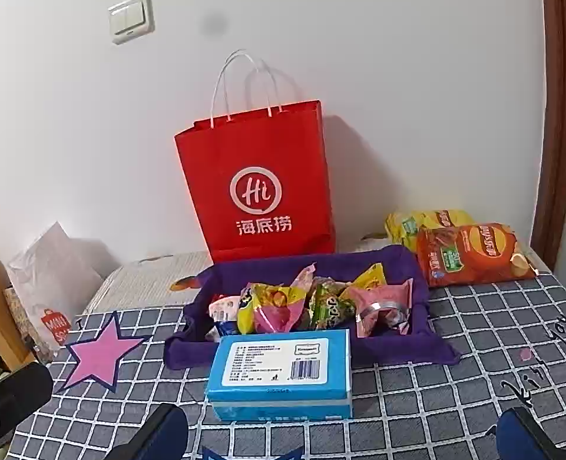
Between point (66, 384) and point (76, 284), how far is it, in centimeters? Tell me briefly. Straight line: 29cm.
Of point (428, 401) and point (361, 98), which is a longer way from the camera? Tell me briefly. My answer is point (361, 98).
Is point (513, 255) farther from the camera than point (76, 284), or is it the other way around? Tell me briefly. Point (76, 284).
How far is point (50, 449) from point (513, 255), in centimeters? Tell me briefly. The distance is about 76cm.
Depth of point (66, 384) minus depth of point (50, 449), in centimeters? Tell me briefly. About 12cm.
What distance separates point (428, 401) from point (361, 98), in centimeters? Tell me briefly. I'd say 52cm.
